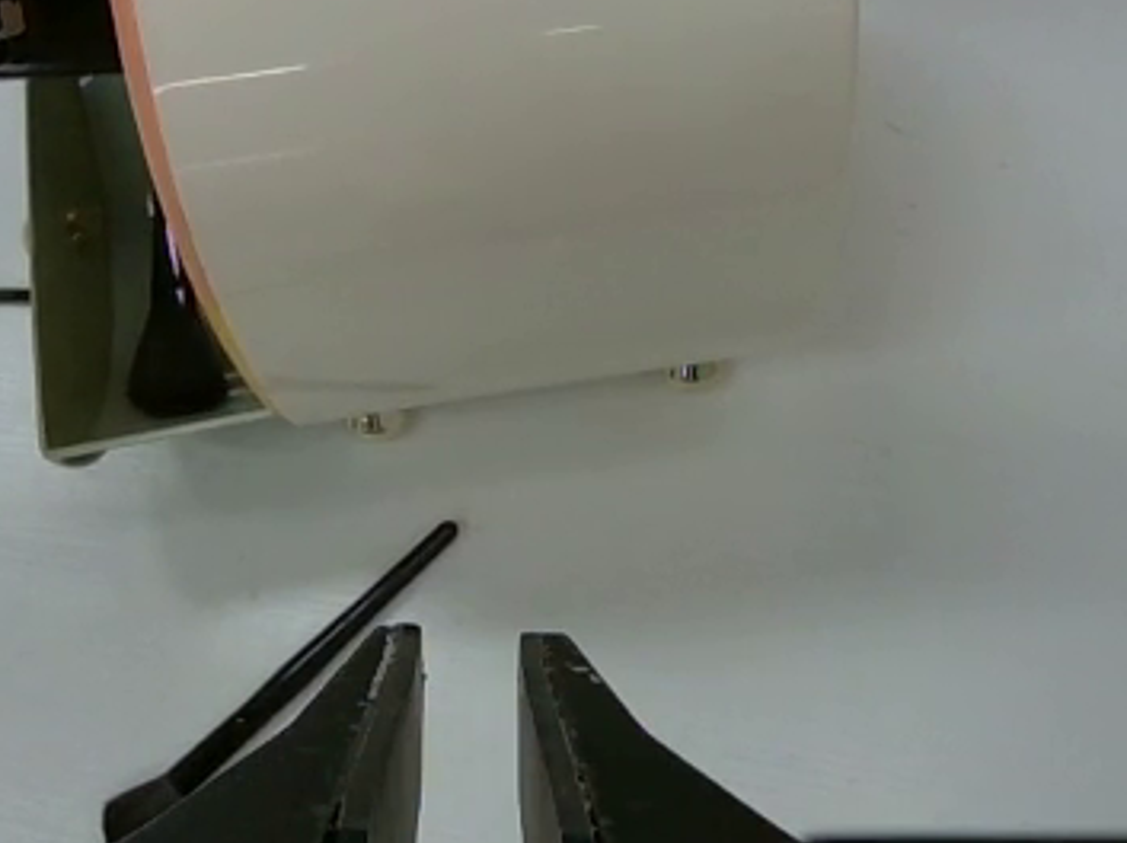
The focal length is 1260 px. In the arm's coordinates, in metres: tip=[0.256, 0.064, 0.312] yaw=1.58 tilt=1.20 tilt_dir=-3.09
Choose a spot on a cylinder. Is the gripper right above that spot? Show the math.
Cylinder: at (486, 4)
Spot straight below the gripper: (579, 839)
Offset right in the picture ≈ -0.005 m
Offset up in the picture ≈ 0.167 m
Picture right, in the arm's axes = (cos(yaw), sin(yaw)) = (cos(1.58), sin(1.58)) = (-0.009, 1.000)
Picture up, in the arm's axes = (-sin(yaw), cos(yaw)) = (-1.000, -0.009)
Move = offset right * picture right + offset up * picture up = -0.005 * (-0.009, 1.000) + 0.167 * (-1.000, -0.009) = (-0.167, -0.007) m
New position = tip + move = (0.256, 0.064) + (-0.167, -0.007) = (0.089, 0.057) m
Distance to move = sqrt((-0.167)^2 + (-0.007)^2) = 0.167 m
Lined up (within 0.02 m)? 0.167 >= 0.02, so no
